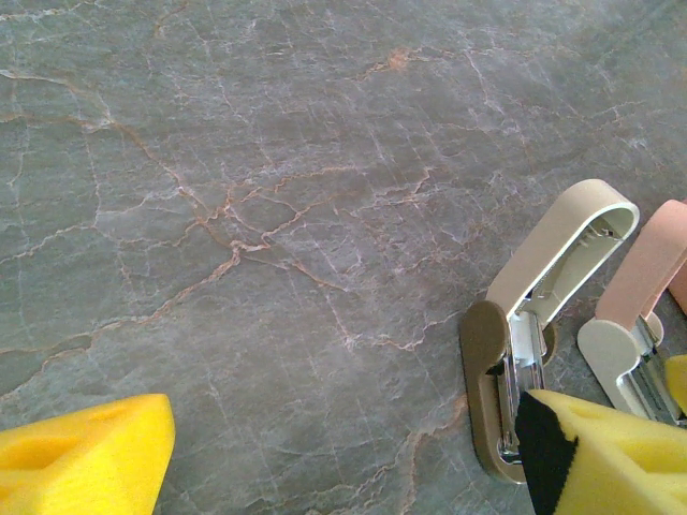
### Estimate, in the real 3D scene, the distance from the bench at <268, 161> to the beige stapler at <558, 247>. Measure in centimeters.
11.3 cm

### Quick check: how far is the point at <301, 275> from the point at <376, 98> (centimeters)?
11.0 cm

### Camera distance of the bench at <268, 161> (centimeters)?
17.4 cm

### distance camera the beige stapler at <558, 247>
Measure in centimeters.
13.9 cm

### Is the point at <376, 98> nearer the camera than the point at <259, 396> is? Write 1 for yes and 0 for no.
0

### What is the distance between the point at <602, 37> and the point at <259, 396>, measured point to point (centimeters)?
42.3 cm

